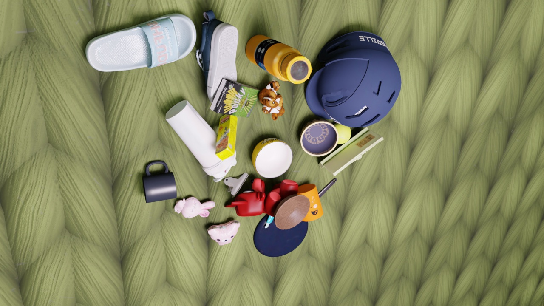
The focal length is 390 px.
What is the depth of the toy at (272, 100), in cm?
105.2
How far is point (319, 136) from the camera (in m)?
1.13
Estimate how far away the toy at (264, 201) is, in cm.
113.3
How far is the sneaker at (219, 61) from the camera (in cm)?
93.9
